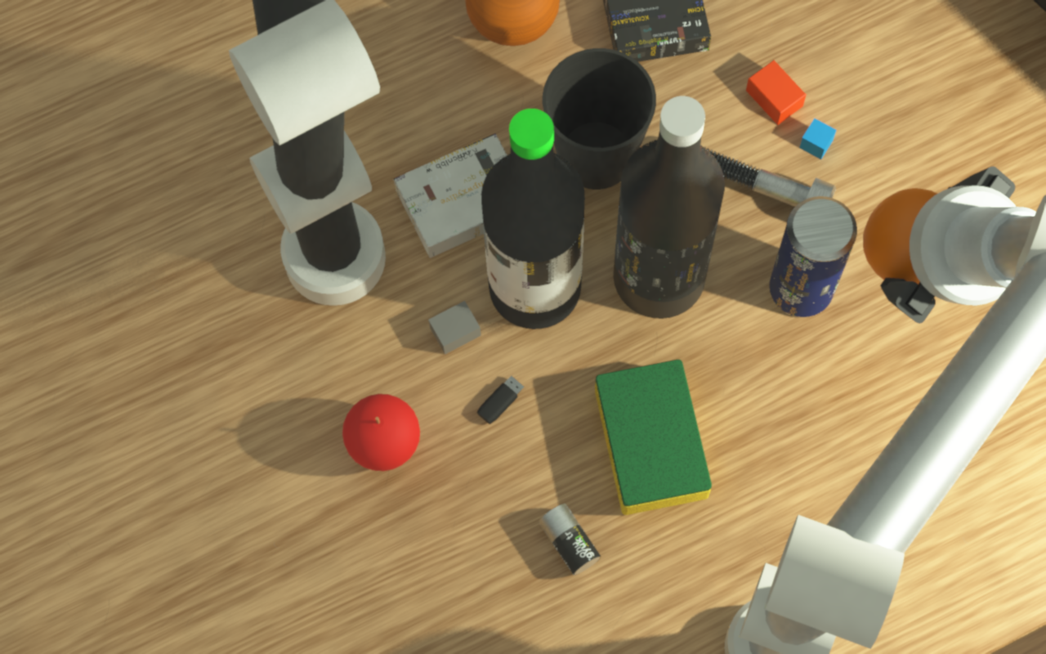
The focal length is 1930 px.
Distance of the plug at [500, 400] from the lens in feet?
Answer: 5.0 ft
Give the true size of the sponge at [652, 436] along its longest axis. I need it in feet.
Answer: 0.4 ft
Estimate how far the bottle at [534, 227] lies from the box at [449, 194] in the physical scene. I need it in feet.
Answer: 0.7 ft
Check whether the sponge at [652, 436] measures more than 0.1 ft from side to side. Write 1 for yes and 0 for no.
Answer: 1
